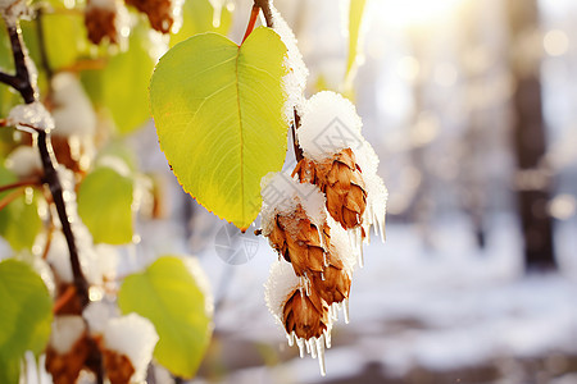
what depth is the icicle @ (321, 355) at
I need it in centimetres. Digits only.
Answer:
26.7
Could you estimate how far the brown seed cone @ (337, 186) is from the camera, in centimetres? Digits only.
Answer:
25.2
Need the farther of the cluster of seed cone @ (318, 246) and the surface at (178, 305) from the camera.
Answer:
surface at (178, 305)
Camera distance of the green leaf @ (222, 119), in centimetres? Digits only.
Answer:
24.8
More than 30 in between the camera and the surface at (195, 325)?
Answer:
nope
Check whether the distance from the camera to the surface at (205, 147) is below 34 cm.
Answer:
yep
